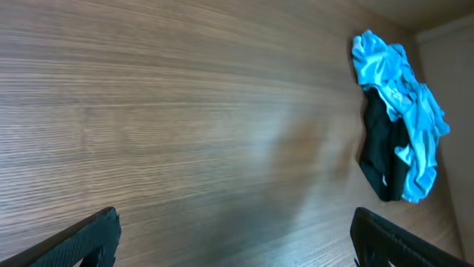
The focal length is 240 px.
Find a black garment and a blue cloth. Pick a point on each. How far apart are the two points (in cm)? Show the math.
Black garment: at (387, 133), depth: about 52.2 cm
Blue cloth: at (386, 74), depth: about 52.6 cm
Difference across the image: about 13.1 cm
Depth difference = 52.6 - 52.2 = 0.4 cm
Straight-line distance = sqrt(difference across the image^2 + depth difference^2) = sqrt(13.1^2 + 0.4^2) = 13.1 cm
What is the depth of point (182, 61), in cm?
29.7
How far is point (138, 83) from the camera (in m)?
0.263
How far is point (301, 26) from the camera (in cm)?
44.6
